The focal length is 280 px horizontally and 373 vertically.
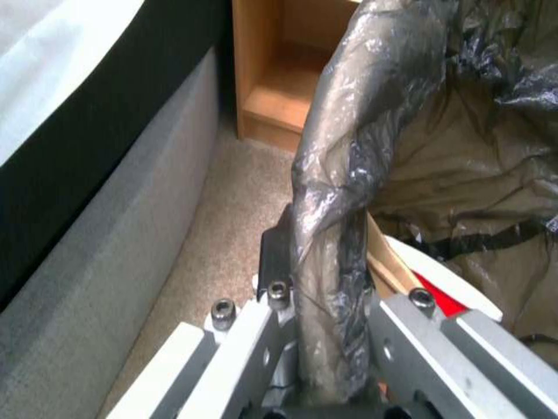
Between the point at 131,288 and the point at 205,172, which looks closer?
the point at 131,288

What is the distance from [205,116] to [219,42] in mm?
107

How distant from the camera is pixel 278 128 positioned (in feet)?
2.073

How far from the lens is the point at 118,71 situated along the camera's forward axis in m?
0.299

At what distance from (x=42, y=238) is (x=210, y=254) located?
27.7cm

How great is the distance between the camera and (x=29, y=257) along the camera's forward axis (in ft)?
0.800

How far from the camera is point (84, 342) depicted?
31.5cm

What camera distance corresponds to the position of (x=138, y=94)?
0.335 metres

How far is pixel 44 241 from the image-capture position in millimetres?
253

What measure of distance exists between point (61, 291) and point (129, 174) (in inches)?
4.61

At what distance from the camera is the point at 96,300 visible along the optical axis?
31.8cm

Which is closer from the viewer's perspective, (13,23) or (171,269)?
(13,23)

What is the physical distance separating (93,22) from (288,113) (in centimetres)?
47.1

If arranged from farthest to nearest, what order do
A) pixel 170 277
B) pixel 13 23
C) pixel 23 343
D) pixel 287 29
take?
pixel 287 29, pixel 170 277, pixel 23 343, pixel 13 23

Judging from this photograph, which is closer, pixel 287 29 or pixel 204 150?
pixel 204 150

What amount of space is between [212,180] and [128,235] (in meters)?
0.261

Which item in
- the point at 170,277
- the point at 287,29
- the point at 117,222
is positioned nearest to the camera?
the point at 117,222

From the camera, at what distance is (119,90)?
306 mm

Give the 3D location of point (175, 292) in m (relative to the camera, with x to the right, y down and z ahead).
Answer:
(-0.165, 0.097, 0.470)

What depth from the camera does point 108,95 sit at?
29.1 cm

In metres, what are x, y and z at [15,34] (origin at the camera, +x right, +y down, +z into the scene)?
(-0.133, -0.068, 0.146)

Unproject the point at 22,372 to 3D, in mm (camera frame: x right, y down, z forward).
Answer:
(-220, 103, 249)

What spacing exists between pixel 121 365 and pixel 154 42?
32.9cm
